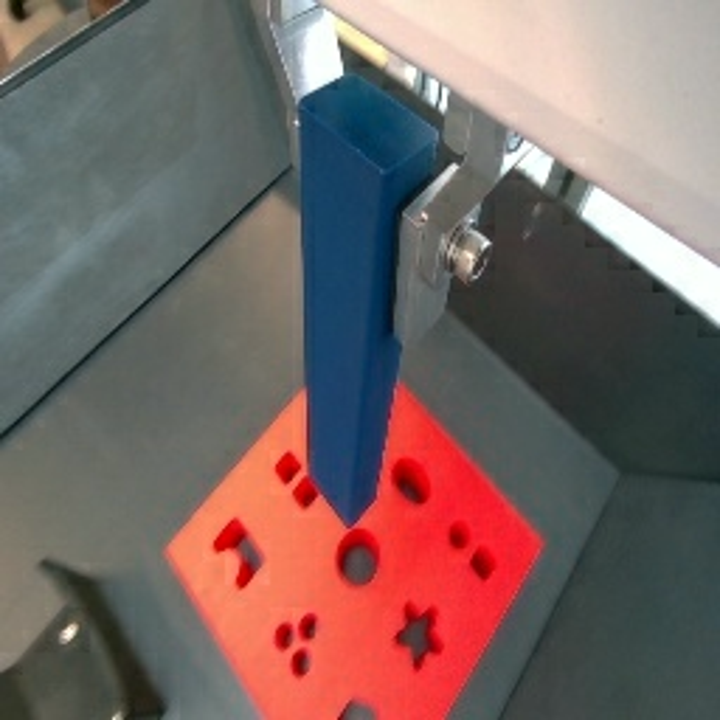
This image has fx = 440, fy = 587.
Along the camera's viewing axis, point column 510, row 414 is 47 cm out.
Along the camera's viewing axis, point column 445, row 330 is 51 cm out.
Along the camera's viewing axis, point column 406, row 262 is 12 cm out.
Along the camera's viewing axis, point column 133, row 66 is 50 cm out.
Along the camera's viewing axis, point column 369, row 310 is 14 cm out.
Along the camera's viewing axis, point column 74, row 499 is 44 cm out.
